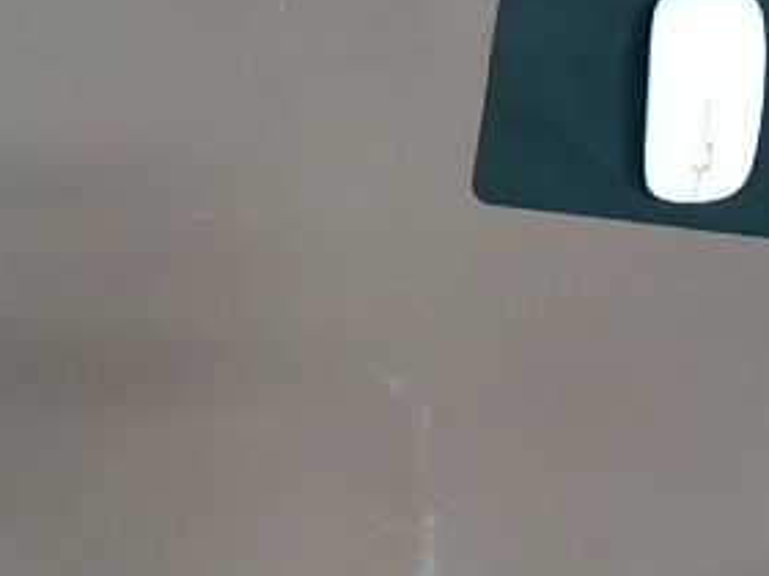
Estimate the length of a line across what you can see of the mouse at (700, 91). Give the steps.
Actual span ≈ 5.9 cm
Edge pixels: (646, 89), (764, 94)
Apparent span = √((764 − 646)² + (94 − 89)²) = 118 px
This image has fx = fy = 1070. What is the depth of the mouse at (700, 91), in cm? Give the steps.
Distance from the camera = focal length × actual span / apparent span = 1070 × 5.9 / 118 = 53.5 cm
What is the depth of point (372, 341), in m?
0.595
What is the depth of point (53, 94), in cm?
55.9
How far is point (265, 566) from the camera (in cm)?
63.4
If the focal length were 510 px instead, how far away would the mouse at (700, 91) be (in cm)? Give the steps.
Distance from the camera = focal length × actual span / apparent span = 510 × 5.9 / 118 = 25.5 cm
